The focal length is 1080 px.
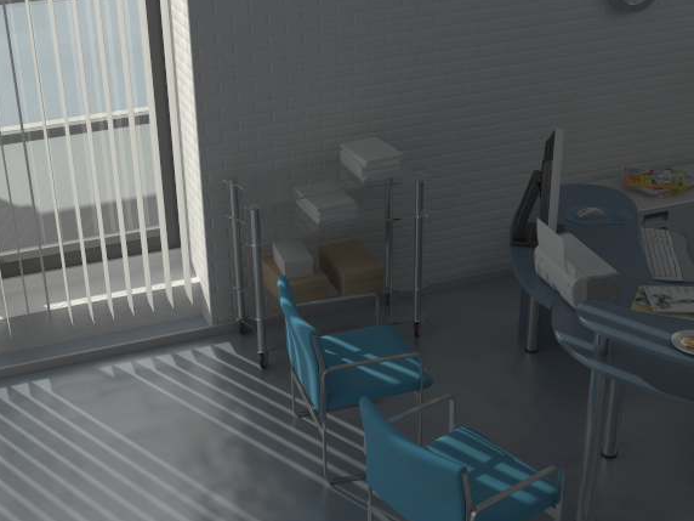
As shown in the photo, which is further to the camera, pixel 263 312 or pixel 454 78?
pixel 454 78

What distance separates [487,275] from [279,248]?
1.34 m

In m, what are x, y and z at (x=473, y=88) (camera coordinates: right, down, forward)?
(0.63, -0.86, 5.42)

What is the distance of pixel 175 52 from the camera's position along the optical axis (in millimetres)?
5101

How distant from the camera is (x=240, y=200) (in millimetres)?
5182

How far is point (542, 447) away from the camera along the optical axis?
4556 millimetres

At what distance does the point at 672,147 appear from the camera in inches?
238

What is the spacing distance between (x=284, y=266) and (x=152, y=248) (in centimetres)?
103

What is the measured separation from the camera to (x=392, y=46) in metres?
5.15

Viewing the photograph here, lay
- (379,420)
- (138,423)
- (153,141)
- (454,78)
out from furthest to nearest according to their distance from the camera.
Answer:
(454,78) > (153,141) > (138,423) > (379,420)

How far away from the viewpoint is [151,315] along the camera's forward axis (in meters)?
5.47

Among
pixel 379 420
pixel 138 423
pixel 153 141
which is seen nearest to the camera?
pixel 379 420

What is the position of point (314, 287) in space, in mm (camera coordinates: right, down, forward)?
(-151, 124, 5008)

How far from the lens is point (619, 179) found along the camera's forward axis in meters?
5.90

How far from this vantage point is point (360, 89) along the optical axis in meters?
5.18

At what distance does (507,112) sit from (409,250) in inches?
34.0

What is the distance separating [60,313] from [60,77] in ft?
4.05

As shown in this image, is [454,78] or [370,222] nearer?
[370,222]

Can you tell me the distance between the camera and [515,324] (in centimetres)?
547

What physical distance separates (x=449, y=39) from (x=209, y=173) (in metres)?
1.33

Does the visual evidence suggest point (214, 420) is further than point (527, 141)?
No

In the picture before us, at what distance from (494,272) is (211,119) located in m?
1.85

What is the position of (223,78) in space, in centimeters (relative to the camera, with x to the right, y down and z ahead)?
(-56, -83, 489)
